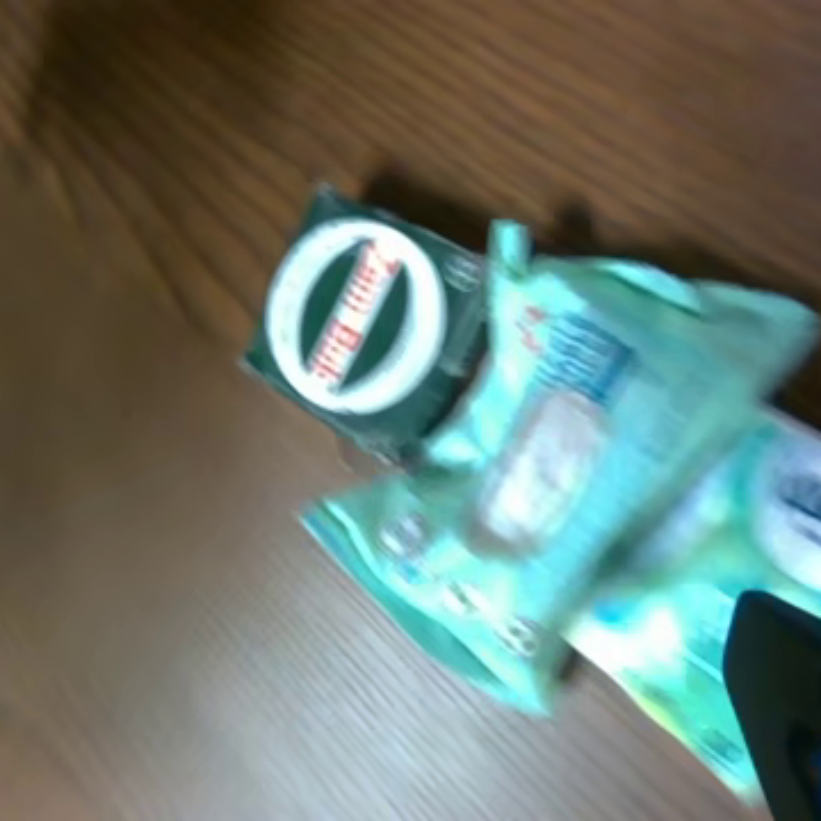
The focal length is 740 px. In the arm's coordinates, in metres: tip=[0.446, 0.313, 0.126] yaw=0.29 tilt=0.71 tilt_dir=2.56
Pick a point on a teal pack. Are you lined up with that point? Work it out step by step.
Teal pack: pixel (641, 356)
Where the gripper would land, going straight down: (521, 585)
Offset right in the image ~ 0.029 m
Offset up in the image ~ 0.054 m
Image right, in the arm's axes = (cos(yaw), sin(yaw)) = (cos(0.29), sin(0.29)) = (0.958, 0.286)
Image up, in the arm's axes = (-sin(yaw), cos(yaw)) = (-0.286, 0.958)
Move = offset right * image right + offset up * image up = 0.029 * (0.958, 0.286) + 0.054 * (-0.286, 0.958) = (0.012, 0.060) m
Target = tip + move = (0.446, 0.313) + (0.012, 0.060) = (0.458, 0.373) m
Length of the move = sqrt(0.012**2 + 0.060**2) = 0.061 m
Lined up (within 0.02 m)? 0.061 >= 0.02, so no
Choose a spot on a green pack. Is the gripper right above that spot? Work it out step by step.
Green pack: pixel (363, 350)
Where the gripper would land, going straight down: (521, 585)
Offset right in the image ~ -0.047 m
Offset up in the image ~ 0.062 m
Image right, in the arm's axes = (cos(yaw), sin(yaw)) = (cos(0.29), sin(0.29)) = (0.958, 0.286)
Image up, in the arm's axes = (-sin(yaw), cos(yaw)) = (-0.286, 0.958)
Move = offset right * image right + offset up * image up = -0.047 * (0.958, 0.286) + 0.062 * (-0.286, 0.958) = (-0.063, 0.046) m
Target = tip + move = (0.446, 0.313) + (-0.063, 0.046) = (0.383, 0.359) m
Length of the move = sqrt((-0.063)**2 + 0.046**2) = 0.078 m
Lined up (within 0.02 m)? 0.078 >= 0.02, so no
